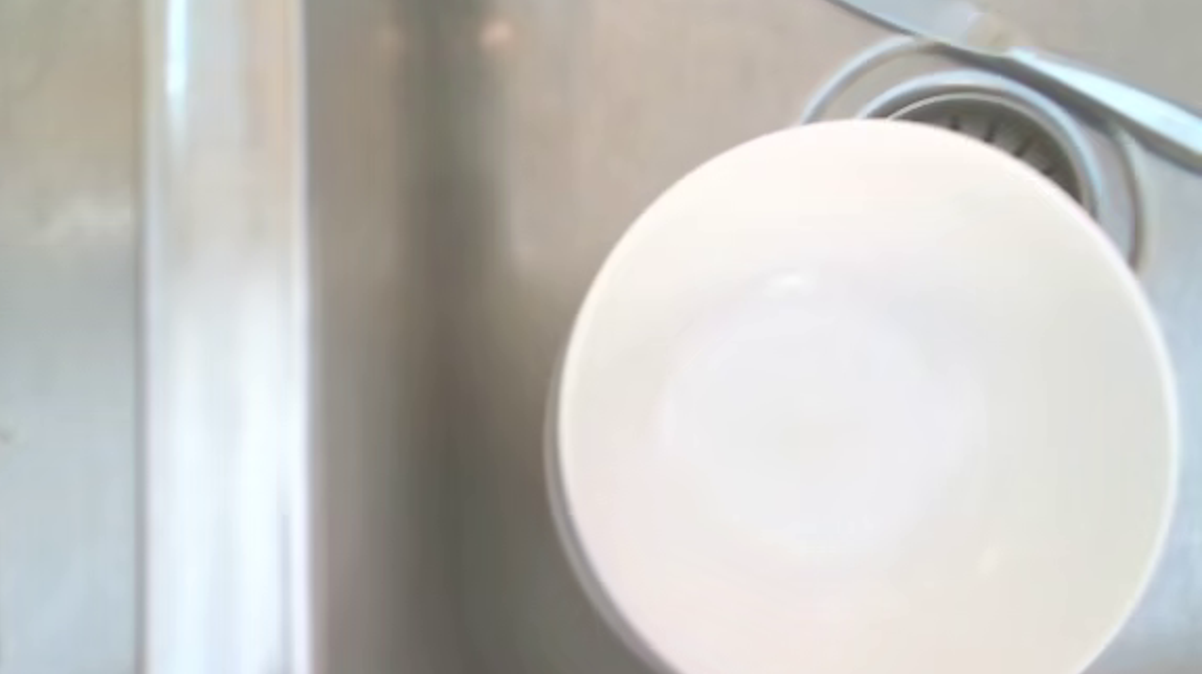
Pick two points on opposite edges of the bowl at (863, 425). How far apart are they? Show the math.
True size ≈ 15.6 cm
Edge pixels: (580, 310), (1157, 557)
Size in pixels = √((1157 − 580)² + (557 − 310)²) = 628 px
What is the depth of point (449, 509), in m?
0.416
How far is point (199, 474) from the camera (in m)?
0.217
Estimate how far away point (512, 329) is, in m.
0.426
